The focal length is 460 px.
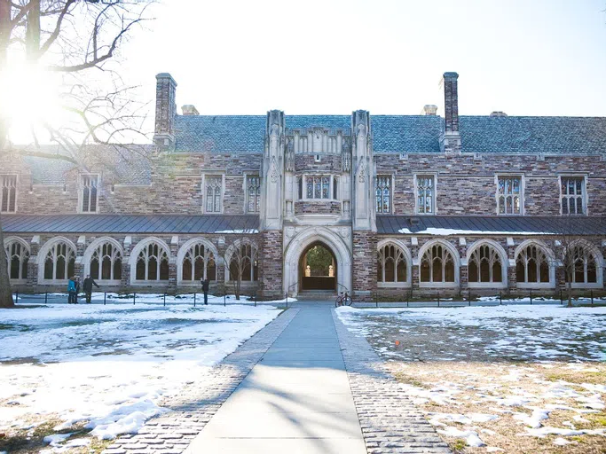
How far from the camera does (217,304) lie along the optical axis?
71.9ft

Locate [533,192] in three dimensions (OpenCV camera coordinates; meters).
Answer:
(14.49, -2.15, 28.50)

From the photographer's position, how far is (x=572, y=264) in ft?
70.7

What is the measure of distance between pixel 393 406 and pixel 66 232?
86.2ft

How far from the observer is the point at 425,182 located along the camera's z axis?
28859 millimetres

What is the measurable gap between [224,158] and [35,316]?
16374mm

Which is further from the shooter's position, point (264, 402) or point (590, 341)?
point (590, 341)

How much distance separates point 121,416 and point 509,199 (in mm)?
28452

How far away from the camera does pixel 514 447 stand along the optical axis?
12.8ft

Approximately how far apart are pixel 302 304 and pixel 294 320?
7.63m

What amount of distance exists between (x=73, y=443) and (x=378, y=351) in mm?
5954

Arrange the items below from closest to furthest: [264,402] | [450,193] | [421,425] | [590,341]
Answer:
1. [421,425]
2. [264,402]
3. [590,341]
4. [450,193]

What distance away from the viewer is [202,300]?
24.0 m

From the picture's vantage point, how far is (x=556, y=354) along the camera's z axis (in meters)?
8.52

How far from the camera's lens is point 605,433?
4.27 m

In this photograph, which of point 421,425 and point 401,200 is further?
point 401,200

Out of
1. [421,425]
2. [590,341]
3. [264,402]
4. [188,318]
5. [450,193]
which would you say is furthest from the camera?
[450,193]

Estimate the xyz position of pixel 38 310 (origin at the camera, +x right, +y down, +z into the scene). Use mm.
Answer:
(-9478, 3005, 16566)

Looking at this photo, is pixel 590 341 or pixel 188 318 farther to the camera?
pixel 188 318

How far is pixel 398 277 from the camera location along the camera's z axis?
26848 mm

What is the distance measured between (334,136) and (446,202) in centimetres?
874

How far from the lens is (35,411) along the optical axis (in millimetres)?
4927

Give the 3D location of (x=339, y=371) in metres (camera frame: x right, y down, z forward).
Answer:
(0.55, 2.17, 6.84)
